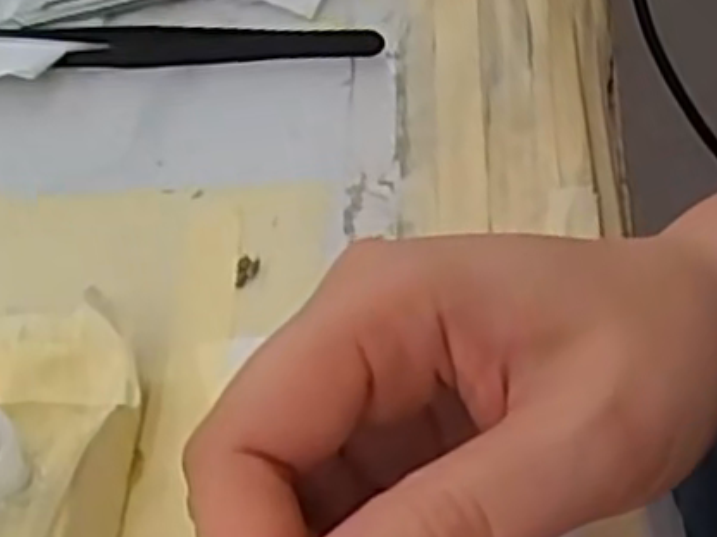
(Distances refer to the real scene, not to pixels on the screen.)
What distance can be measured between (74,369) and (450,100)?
0.14m

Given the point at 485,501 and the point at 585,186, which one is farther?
the point at 585,186

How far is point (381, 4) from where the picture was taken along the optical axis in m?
0.36

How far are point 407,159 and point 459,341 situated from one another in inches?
5.43

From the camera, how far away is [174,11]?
362mm

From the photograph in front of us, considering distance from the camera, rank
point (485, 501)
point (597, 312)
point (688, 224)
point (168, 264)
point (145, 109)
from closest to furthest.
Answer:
point (485, 501) < point (597, 312) < point (688, 224) < point (168, 264) < point (145, 109)

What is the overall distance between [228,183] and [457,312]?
0.491 feet

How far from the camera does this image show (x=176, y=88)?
34.8 centimetres

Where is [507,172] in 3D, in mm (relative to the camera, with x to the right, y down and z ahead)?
(44, -28, 314)

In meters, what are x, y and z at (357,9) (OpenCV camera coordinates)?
(0.000, -0.087, 0.361)

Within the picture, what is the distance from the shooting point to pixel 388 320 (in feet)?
0.61

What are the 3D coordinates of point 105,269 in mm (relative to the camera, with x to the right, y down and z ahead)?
(-67, 0, 309)

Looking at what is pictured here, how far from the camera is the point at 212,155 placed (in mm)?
331

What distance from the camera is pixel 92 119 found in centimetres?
33.9

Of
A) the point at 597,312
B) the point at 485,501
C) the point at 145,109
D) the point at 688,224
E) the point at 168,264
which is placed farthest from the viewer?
the point at 145,109

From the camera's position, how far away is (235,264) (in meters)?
0.30

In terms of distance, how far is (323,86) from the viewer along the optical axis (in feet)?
1.13

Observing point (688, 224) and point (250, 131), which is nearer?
point (688, 224)

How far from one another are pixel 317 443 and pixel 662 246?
0.280 ft

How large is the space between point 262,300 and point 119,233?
0.05 meters

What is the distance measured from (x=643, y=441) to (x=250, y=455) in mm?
66

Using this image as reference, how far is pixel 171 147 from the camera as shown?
333 millimetres

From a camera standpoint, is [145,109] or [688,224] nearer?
[688,224]
